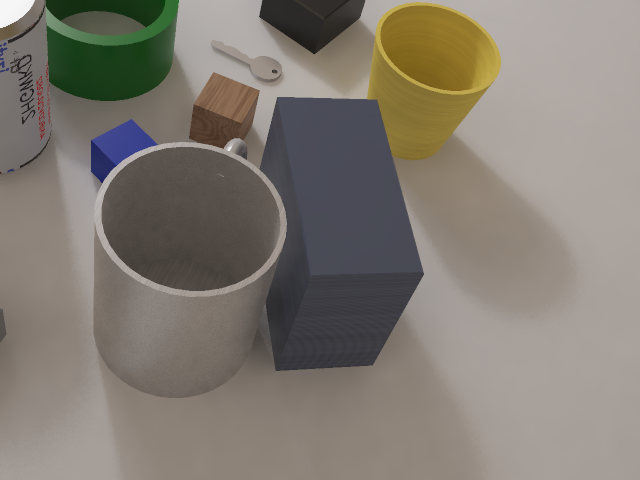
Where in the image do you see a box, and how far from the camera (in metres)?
[336,234], 0.421 metres

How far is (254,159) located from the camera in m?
0.565

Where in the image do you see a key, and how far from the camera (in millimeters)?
[256,65], 610 millimeters

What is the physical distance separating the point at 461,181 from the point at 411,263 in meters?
0.186

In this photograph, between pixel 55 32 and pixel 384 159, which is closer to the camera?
pixel 384 159

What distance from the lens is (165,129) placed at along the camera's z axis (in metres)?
0.564

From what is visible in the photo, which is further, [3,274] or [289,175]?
[3,274]

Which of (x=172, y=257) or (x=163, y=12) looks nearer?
(x=172, y=257)

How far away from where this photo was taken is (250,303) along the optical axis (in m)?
0.409

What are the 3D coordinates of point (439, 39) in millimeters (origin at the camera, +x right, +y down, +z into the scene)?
(79, -133, 586)

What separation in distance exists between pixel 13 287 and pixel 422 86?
0.850 feet

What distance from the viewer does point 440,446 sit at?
1.565 feet

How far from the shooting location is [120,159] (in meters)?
0.506

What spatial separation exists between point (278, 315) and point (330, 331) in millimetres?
34

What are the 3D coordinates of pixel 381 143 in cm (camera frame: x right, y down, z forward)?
(3.2, -5.0, 46.2)

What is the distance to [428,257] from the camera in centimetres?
54.9

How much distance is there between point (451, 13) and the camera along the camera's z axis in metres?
0.572

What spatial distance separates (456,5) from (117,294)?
16.46 inches

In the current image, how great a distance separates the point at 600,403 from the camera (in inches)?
20.25
